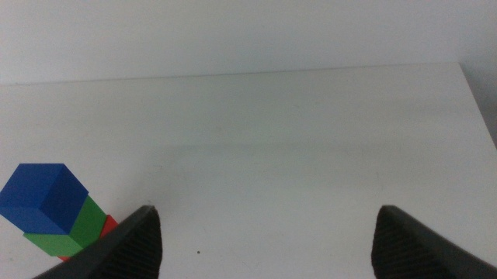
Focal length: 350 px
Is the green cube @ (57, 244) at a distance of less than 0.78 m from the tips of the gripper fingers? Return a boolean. true
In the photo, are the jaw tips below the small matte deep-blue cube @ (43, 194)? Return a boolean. true
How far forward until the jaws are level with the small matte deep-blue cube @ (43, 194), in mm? 179 mm
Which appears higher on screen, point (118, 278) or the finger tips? the finger tips
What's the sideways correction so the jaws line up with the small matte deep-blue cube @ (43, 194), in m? 0.191 m left
